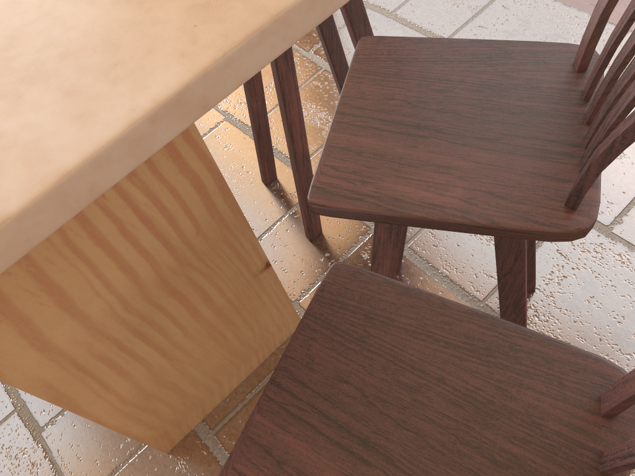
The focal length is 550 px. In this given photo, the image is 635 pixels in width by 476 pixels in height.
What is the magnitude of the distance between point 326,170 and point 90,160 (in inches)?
19.8

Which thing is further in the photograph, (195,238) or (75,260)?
(195,238)

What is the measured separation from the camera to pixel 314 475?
0.66 meters

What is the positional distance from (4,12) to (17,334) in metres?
0.58

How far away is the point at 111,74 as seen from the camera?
0.47 meters

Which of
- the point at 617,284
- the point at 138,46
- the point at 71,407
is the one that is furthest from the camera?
the point at 617,284

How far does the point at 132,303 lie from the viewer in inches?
43.1

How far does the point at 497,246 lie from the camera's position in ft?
3.17

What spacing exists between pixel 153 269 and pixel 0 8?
23.5 inches

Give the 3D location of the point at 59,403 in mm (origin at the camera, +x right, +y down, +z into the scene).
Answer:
(-523, 335, 1114)

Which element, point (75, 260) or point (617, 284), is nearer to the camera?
point (75, 260)

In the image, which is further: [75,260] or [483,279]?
[483,279]

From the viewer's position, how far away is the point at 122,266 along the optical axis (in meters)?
1.02

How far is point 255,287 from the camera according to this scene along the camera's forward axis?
138cm

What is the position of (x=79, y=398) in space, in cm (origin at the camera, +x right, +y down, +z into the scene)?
(-50, 34, 115)

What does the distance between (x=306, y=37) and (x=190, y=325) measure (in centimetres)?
156

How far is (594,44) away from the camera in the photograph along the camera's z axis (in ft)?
2.81

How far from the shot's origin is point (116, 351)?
3.76ft

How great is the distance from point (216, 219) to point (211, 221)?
11mm

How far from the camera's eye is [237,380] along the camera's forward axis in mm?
1610

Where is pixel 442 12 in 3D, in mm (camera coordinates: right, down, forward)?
(524, -948, 2307)

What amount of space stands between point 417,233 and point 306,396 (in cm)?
115

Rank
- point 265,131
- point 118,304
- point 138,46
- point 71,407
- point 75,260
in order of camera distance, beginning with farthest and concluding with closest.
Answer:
point 265,131 → point 71,407 → point 118,304 → point 75,260 → point 138,46
